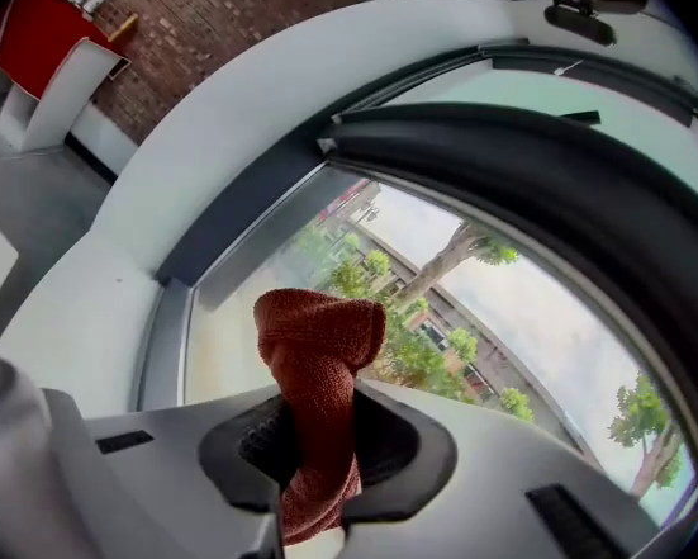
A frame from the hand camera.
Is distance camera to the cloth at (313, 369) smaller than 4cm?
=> no
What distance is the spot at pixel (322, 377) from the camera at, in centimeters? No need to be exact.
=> 8cm
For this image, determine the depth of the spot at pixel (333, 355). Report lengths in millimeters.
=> 83mm
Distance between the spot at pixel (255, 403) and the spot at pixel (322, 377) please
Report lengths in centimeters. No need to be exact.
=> 3cm
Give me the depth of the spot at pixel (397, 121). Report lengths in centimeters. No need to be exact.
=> 26cm
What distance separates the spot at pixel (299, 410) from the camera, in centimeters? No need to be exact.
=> 7cm
